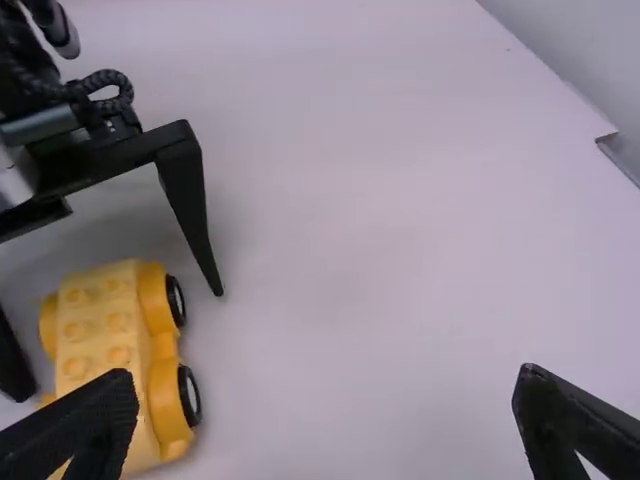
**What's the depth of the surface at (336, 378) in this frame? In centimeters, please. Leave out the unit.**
19.8

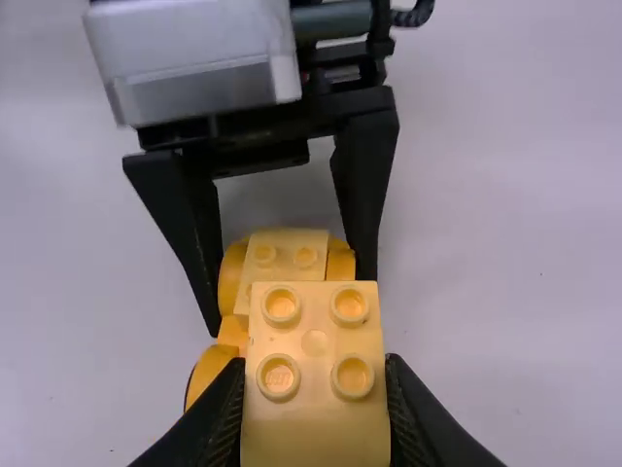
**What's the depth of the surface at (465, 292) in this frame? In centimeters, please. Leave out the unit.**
18.2

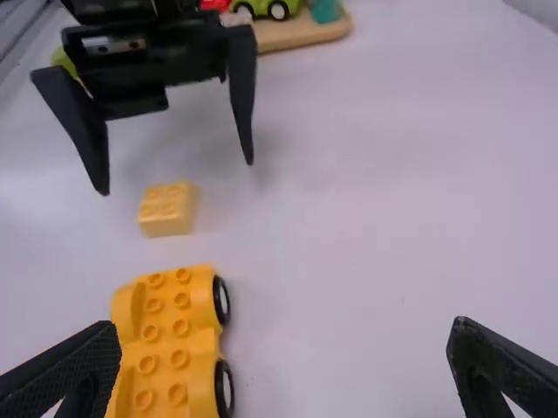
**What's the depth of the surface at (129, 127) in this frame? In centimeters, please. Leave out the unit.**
35.2

